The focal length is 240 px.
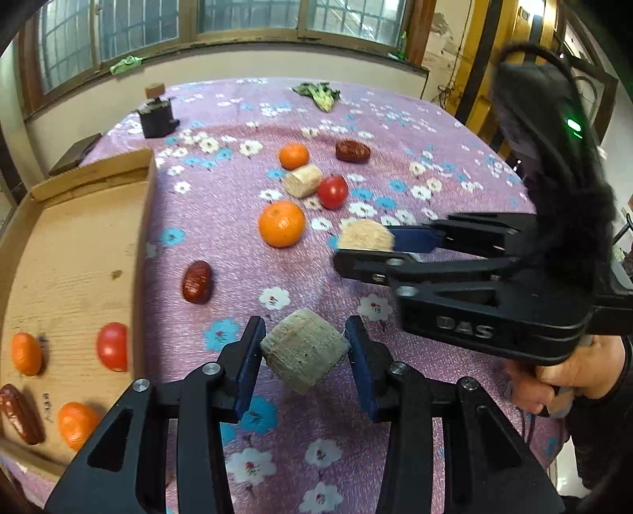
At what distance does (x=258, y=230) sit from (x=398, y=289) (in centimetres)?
13.7

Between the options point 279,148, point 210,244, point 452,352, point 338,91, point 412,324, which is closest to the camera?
point 412,324

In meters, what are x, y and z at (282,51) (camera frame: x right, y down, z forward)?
(-0.111, -1.066, 0.913)

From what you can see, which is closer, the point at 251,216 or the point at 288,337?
the point at 288,337

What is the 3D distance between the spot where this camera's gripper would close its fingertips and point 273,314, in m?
0.034

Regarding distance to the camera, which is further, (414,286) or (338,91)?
(338,91)

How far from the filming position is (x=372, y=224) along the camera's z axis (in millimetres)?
157

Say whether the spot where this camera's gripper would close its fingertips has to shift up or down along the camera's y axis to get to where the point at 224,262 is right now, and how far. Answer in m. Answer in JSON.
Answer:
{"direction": "up", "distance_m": 0.032}

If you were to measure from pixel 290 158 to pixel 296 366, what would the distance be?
218 millimetres

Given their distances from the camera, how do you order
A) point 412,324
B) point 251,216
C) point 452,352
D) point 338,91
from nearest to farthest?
point 412,324 < point 452,352 < point 251,216 < point 338,91

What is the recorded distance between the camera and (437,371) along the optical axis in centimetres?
14.0

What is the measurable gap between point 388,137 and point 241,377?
15.99 inches

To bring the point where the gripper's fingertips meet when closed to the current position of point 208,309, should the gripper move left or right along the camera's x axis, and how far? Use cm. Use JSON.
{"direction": "left", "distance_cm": 6.4}

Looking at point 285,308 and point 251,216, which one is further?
point 251,216

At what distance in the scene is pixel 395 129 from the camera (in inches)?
15.41

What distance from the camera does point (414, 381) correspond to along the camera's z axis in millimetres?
68

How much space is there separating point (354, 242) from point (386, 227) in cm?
2.9

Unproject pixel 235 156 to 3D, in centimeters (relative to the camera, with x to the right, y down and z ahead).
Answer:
(-8.5, -12.7, 27.3)

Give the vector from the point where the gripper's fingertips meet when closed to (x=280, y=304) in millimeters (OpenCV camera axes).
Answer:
(-16, -4, 31)

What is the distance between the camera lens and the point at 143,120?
0.272m

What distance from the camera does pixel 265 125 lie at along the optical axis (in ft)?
0.977

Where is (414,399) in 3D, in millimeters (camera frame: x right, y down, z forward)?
(34, 43, 61)

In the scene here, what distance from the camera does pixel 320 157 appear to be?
0.280 meters

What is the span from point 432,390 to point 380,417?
0.069 ft

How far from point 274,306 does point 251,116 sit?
0.348m

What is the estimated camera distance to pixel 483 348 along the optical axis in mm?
66

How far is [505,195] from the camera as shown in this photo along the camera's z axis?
0.316 m
